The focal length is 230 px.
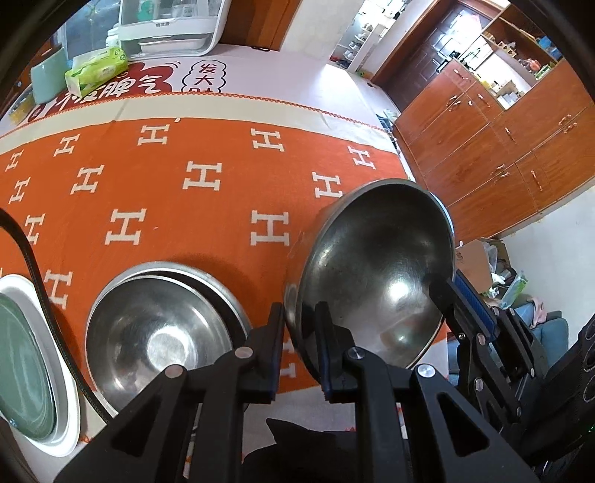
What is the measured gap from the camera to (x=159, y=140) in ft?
0.830

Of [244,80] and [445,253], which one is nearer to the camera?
[445,253]

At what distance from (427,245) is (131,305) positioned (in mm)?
221

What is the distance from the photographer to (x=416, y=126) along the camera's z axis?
161.1cm

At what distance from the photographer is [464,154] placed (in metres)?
1.238

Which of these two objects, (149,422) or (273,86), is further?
(273,86)

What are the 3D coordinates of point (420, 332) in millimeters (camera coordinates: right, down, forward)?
(83, 53, 130)

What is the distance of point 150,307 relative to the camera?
0.156 meters

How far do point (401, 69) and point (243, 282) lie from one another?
11.139 feet

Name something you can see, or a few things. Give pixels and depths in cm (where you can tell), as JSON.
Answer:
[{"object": "orange woven cloth", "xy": [167, 208], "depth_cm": 23.1}, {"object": "shinier nested bowl", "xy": [156, 334], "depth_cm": 16.7}, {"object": "white-rimmed green plate", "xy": [22, 357]}]

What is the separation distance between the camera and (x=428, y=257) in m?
0.129

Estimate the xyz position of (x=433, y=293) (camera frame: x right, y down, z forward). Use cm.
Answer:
(8.5, 2.5, 12.3)

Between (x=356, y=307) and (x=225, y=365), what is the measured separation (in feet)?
0.292

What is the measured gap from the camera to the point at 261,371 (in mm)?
71

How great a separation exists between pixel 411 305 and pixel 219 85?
0.463m

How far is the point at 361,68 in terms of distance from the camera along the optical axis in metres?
2.303

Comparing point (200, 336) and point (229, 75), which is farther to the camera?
point (229, 75)

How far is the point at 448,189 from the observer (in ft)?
4.675
